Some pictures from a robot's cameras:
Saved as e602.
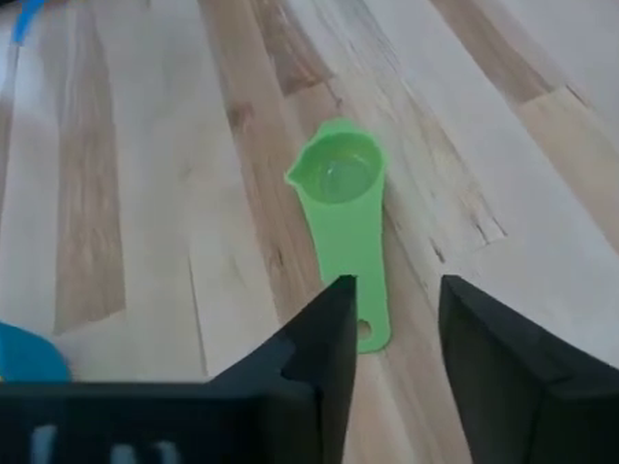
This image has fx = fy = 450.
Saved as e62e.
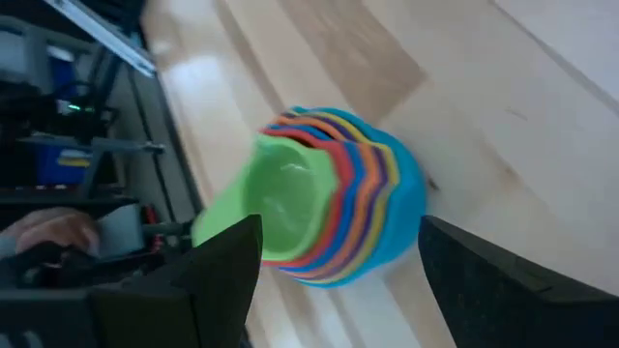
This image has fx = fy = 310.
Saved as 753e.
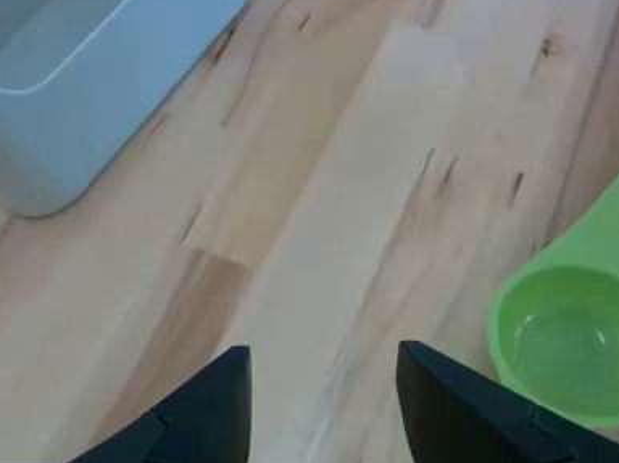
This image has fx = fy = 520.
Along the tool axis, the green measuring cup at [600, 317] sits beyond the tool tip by six centimetres.
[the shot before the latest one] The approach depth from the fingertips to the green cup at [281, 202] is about four centimetres.
